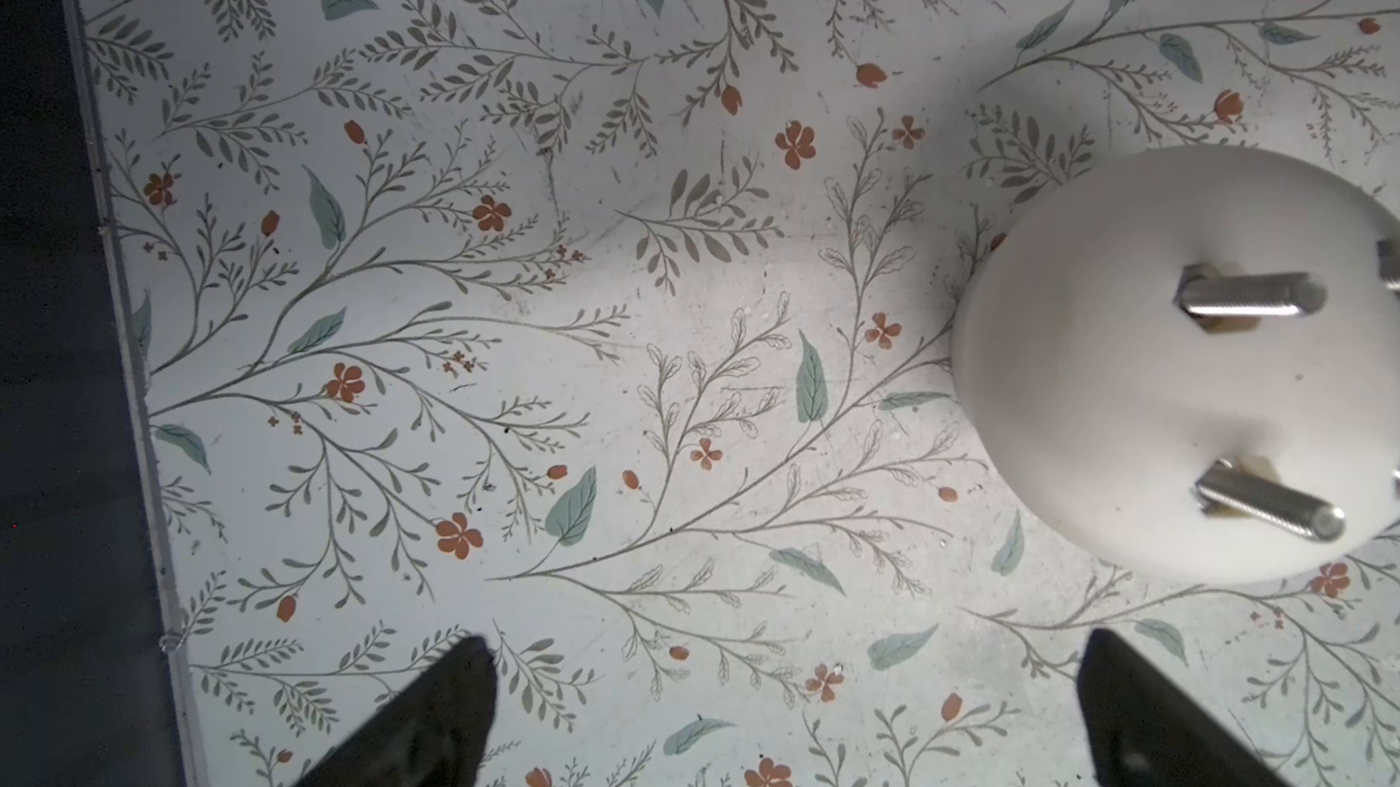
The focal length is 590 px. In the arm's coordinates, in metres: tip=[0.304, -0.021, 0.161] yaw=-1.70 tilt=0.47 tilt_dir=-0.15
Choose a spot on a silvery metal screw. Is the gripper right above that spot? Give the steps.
Silvery metal screw: at (1261, 499)
Where the gripper would land: (774, 462)
Offset right in the image ~ 0.097 m
Offset up in the image ~ 0.020 m (as if seen from straight overhead; perspective puts the point's pixel below the landing spot)
Image right, in the arm's axes = (cos(yaw), sin(yaw)) = (cos(-1.70), sin(-1.70)) = (-0.129, -0.992)
Image up, in the arm's axes = (-sin(yaw), cos(yaw)) = (0.992, -0.129)
Move = offset right * image right + offset up * image up = 0.097 * (-0.129, -0.992) + 0.020 * (0.992, -0.129) = (0.007, -0.099) m
New position = tip + move = (0.304, -0.021) + (0.007, -0.099) = (0.311, -0.120) m
Length of the move = sqrt(0.007**2 + (-0.099)**2) = 0.099 m
Lined up (within 0.02 m)? 0.099 >= 0.02, so no
